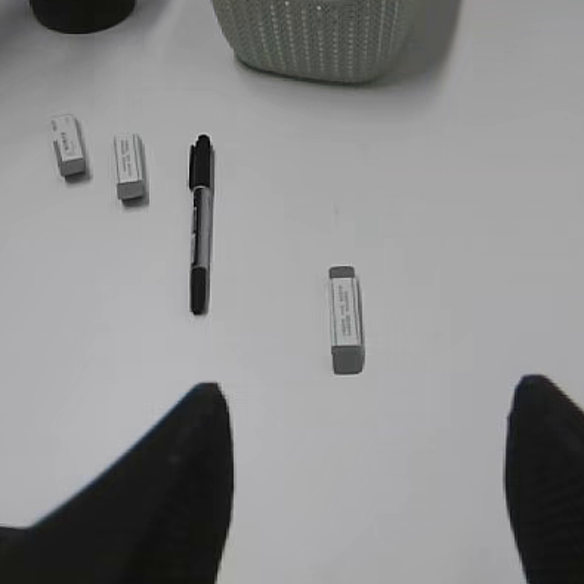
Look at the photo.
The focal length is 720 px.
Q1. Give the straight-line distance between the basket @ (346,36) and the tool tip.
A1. Around 40.9 centimeters to the basket @ (346,36).

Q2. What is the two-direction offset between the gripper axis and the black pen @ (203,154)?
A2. Move 10.4 centimeters to the left and 4.6 centimeters down.

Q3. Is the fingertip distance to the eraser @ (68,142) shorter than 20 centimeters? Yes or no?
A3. no

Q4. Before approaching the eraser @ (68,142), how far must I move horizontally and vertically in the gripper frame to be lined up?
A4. To line the gripper up with the eraser @ (68,142) in its own frame, it should move 19.0 centimeters to the left and 3.9 centimeters down.

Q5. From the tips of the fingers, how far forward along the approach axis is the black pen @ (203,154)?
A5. Roughly 36.4 centimeters ahead of the tips.

